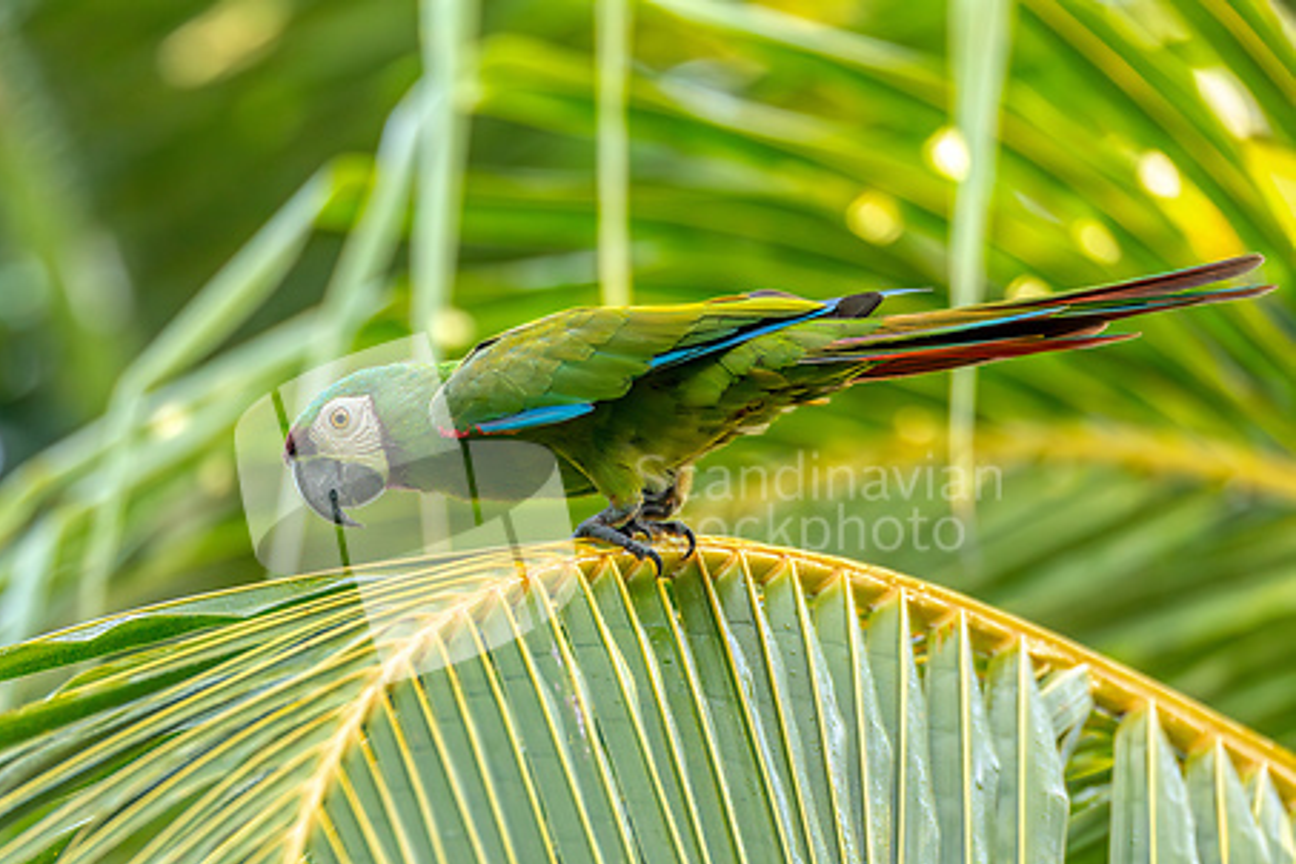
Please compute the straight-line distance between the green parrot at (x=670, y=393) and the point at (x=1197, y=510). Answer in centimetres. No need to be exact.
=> Best guess: 30 centimeters.
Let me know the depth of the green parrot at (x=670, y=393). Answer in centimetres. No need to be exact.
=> Depth: 89 centimeters.
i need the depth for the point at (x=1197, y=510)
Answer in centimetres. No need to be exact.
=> Somewhere near 99 centimeters.
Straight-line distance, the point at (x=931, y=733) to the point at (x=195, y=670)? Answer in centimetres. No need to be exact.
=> roughly 27 centimeters
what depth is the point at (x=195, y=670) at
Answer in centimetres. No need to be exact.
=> Somewhere near 67 centimeters.
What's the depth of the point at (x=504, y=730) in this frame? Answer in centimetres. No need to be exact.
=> Somewhere near 66 centimeters.
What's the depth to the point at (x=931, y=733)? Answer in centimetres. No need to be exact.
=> 70 centimeters, roughly.
